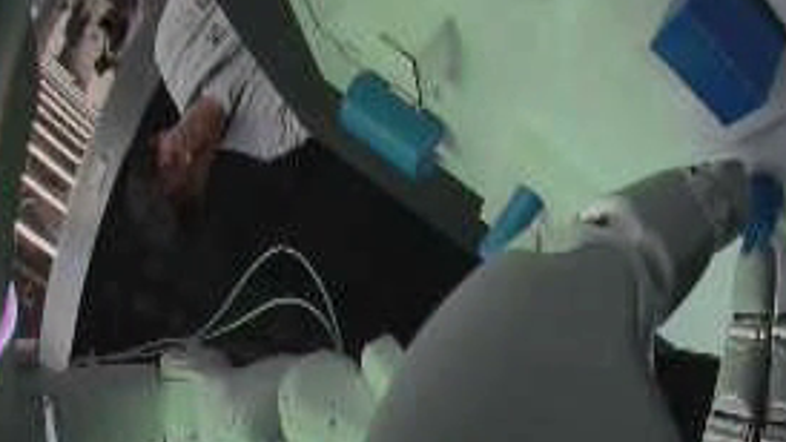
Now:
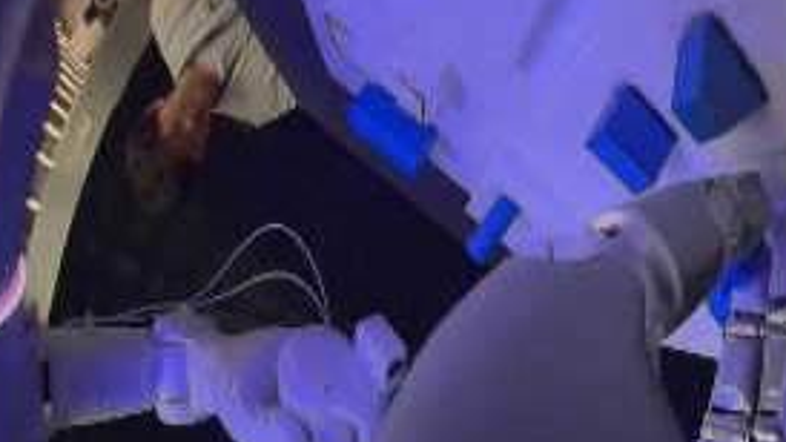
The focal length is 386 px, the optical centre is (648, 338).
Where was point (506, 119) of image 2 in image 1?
[519, 77]
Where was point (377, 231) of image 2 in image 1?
[388, 251]
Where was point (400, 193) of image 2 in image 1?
[411, 211]
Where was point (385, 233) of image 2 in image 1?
[397, 254]
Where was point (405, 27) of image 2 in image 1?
out of view
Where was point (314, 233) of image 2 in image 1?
[322, 257]
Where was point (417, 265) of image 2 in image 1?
[432, 285]
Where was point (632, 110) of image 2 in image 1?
out of view
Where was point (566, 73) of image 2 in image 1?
out of view
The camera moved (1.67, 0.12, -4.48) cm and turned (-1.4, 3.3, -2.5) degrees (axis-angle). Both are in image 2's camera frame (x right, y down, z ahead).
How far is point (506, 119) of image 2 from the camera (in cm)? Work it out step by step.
In image 1: (519, 77)
Lens distortion: too large to triangulate
Depth ~ 16.7 cm
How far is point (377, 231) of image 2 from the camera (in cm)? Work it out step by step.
In image 1: (388, 251)
Lens distortion: too large to triangulate
Depth ~ 55.8 cm
